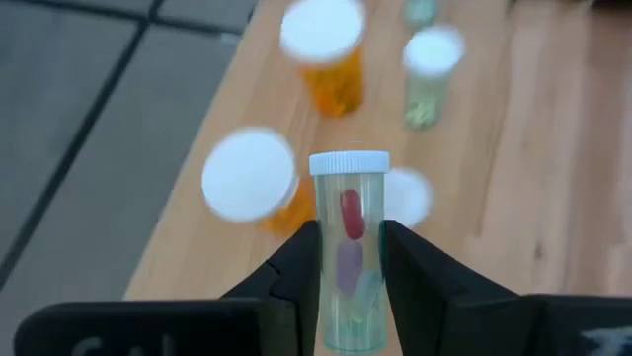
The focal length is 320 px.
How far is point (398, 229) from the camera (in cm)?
9.7
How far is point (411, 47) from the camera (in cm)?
15.6
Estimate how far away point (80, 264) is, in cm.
132.8
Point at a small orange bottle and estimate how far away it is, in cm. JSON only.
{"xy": [255, 191], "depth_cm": 14.1}
